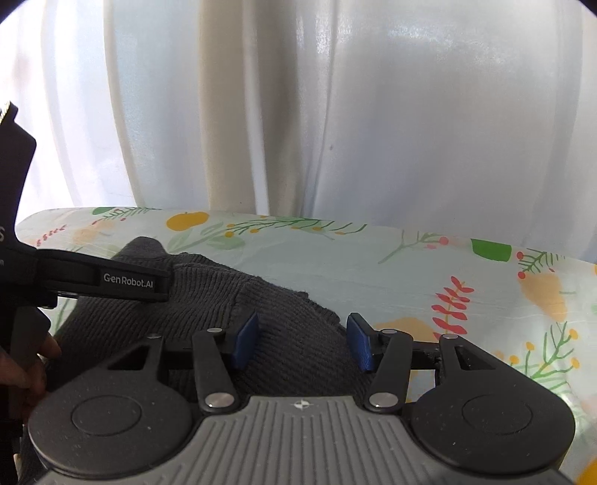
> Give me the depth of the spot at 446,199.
Around 34.1 cm.
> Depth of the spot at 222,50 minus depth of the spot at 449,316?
The spot at 222,50 is 3.3 cm farther back.
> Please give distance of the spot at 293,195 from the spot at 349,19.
About 25.0 cm, straight-line.
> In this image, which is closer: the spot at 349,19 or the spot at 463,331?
The spot at 463,331 is nearer the lens.
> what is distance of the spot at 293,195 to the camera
That's 38.3 cm.
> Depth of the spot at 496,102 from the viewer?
About 24.7 cm from the camera.
